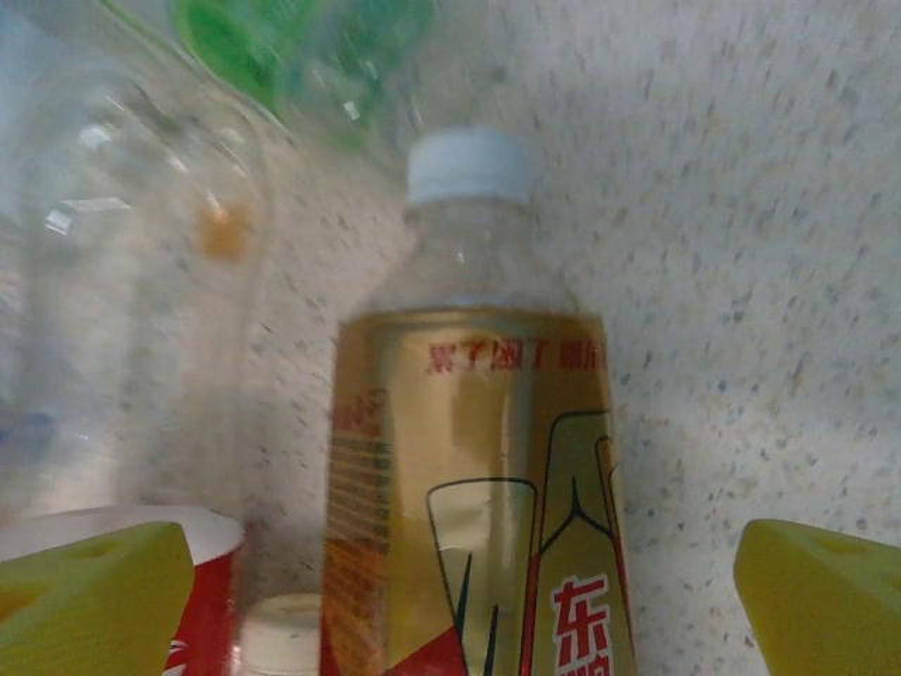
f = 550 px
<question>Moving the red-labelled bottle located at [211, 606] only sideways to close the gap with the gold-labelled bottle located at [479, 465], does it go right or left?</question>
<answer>right</answer>
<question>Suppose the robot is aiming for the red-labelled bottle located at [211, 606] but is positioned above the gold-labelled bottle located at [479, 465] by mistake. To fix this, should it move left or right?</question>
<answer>left</answer>
